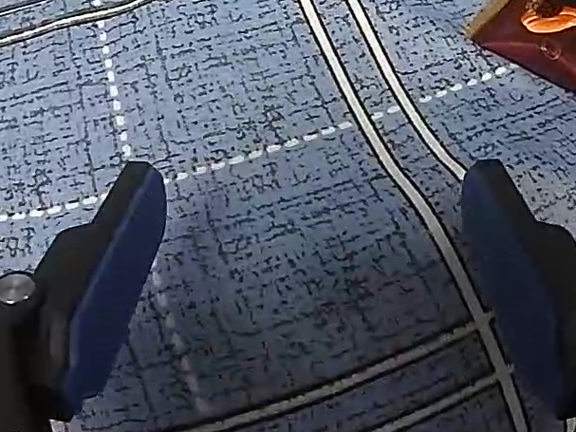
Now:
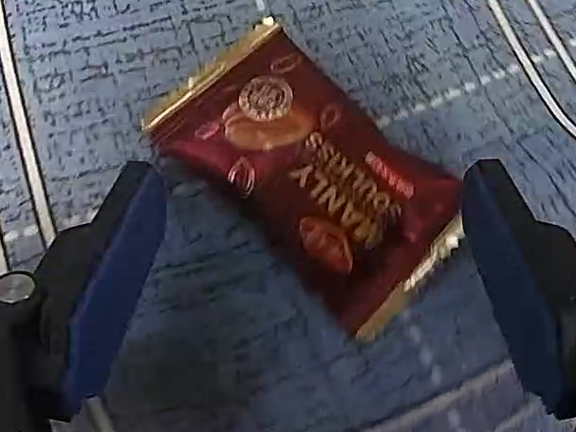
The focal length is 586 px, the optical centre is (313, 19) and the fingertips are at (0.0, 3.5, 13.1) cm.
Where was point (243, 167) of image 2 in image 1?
[549, 42]
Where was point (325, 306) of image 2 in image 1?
out of view
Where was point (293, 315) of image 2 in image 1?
out of view
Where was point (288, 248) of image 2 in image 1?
out of view
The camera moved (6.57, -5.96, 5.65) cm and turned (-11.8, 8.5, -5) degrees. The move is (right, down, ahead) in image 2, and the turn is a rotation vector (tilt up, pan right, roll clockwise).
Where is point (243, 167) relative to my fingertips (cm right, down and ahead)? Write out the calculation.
In image 1: (549, 42)
Lens distortion: noticeable, but triangulation still works here
With the camera's turn undone = (549, 42) rotated by (11.8, -8.5, 5) degrees = (457, -62)
Disparity in y = -62 - 167 = -229 px
Pixels from centre = -62 - 19 = -81 px
Depth = (focal length * move down - pixels from centre * move ahead) / disparity = (586 * (-5.96) - (-81) * 5.65) / (-229) = (-3492.56 - (-457.65)) / (-229) = -3034.91 / (-229) = 13.3 cm
Right of the camera = (x - centre x) * depth / focal length = (243 - 313) * 13.3 / 586 = -1.6 cm
Down from the camera = (y - centre y) * depth / focal length = (167 - 19) * 13.3 / 586 = 3.4 cm
From the fingertips = (right, down, depth) - fingertips = (-1.6, 3.4, 13.3) - (0.0, 3.5, 13.1) = (-1.6, -0.1, 0.2) cm
Between the fingers? yes
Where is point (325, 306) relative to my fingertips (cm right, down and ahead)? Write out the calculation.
In image 1: out of view, so can't triangulate
Depth by eye: about 11.9 cm
Right of the camera: about 0.3 cm
Down from the camera: about 6.4 cm
From the fingertips = (right, down, depth) - fingertips = (0.3, 6.4, 11.9) - (0.0, 3.5, 13.1) = (0.3, 2.9, -1.2) cm
Between the fingers? no
